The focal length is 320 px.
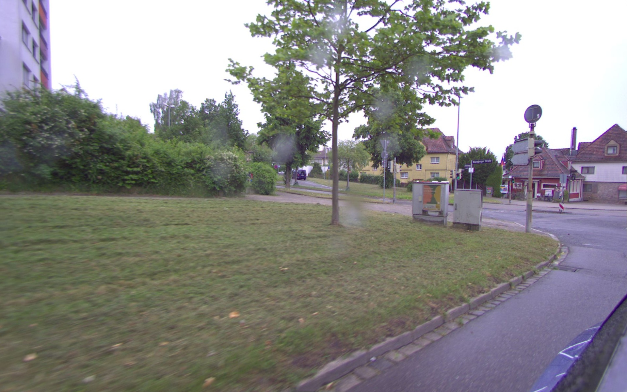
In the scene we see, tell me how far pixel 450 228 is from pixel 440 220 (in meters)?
0.65

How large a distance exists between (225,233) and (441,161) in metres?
55.8

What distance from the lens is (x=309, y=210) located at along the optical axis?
11.4 metres

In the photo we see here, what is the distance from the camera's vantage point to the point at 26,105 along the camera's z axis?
1224cm

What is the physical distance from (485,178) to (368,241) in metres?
45.7

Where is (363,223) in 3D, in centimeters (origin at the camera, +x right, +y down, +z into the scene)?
(155, 87, 923)

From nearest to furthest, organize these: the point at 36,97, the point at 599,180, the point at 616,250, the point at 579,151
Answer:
the point at 616,250 < the point at 36,97 < the point at 599,180 < the point at 579,151

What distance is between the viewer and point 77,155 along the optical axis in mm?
12333

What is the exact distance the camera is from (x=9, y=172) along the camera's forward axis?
448 inches

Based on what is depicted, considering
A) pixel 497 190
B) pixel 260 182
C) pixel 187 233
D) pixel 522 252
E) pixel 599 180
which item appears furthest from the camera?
pixel 599 180

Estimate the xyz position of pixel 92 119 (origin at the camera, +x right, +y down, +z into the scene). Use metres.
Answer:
(-8.41, -2.72, 12.58)

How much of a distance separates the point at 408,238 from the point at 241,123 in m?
28.7

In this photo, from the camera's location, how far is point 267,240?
21.0 feet

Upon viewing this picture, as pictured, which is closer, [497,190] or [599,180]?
[497,190]

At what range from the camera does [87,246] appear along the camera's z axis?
4766 millimetres

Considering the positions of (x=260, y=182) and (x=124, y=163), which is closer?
(x=124, y=163)

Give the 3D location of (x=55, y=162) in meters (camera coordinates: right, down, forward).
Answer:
(-9.44, -1.08, 12.04)

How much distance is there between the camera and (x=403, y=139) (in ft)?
146

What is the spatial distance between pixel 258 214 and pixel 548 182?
4934 cm

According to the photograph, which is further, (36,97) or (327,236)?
(36,97)

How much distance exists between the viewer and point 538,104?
35.6 feet

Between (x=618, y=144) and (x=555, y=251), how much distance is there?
55637 millimetres

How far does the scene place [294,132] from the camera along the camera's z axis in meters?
25.2
